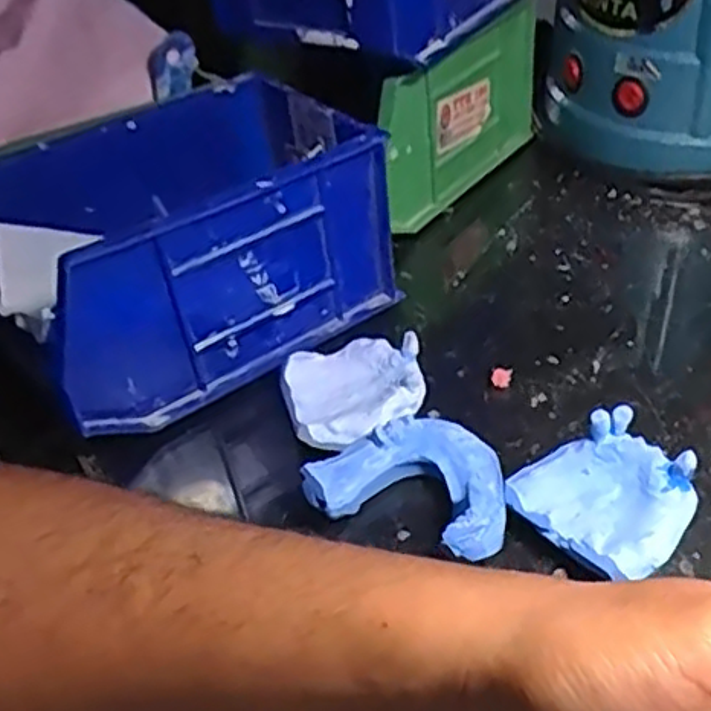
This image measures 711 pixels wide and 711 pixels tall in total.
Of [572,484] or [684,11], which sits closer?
[572,484]

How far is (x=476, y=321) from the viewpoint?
0.43 m

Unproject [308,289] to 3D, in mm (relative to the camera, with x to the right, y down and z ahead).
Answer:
(-19, -28, 412)

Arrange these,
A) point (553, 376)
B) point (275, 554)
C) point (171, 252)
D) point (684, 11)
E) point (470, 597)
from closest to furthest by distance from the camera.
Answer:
point (470, 597), point (275, 554), point (171, 252), point (553, 376), point (684, 11)

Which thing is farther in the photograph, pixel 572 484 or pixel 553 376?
pixel 553 376

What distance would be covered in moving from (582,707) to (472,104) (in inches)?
15.91

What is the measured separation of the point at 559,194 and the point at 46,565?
381 millimetres

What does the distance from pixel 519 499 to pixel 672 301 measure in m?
0.17

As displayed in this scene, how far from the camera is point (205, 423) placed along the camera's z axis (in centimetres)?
39.6

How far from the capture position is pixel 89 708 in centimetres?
24.8

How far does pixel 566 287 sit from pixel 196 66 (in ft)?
0.68

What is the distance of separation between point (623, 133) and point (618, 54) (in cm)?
4.2

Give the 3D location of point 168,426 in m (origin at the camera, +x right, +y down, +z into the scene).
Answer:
(-0.079, 0.034, 0.389)

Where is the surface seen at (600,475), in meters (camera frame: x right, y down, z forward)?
(0.096, 0.047, 0.320)

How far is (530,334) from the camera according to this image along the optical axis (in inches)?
16.38

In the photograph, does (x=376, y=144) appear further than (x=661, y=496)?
Yes

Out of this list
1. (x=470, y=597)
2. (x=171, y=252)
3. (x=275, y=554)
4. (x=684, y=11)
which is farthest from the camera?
(x=684, y=11)

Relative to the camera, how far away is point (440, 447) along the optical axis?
0.34m

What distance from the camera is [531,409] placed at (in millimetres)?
377

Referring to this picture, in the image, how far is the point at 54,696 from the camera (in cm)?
24.6

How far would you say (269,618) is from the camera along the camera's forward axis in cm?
22.0

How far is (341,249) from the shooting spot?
1.353ft
